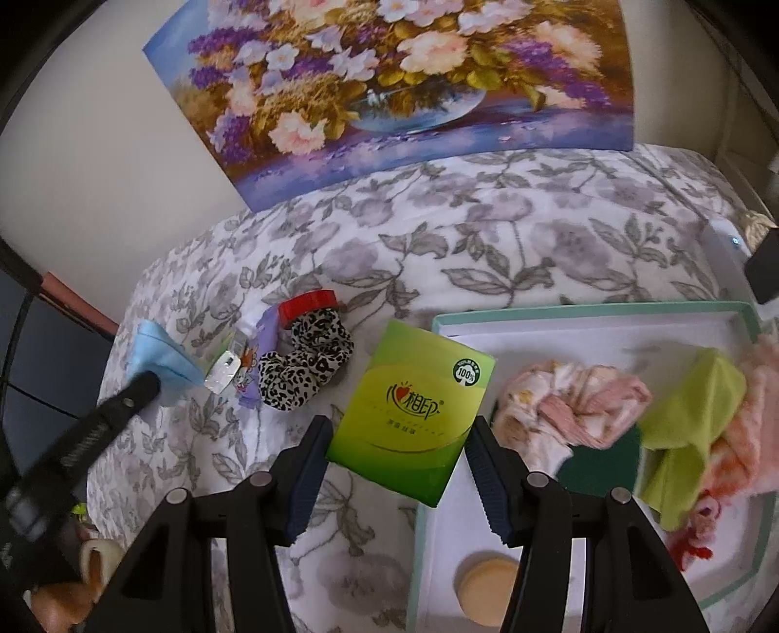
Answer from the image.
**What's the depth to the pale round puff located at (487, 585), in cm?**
~13.8 centimeters

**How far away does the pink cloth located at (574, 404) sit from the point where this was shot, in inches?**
~5.1 inches

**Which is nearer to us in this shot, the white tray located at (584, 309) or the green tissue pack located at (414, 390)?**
The green tissue pack

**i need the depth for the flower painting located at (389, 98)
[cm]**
~26.3 centimeters

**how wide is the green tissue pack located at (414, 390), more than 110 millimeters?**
No

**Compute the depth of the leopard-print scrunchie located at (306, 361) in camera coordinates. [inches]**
~9.1 inches

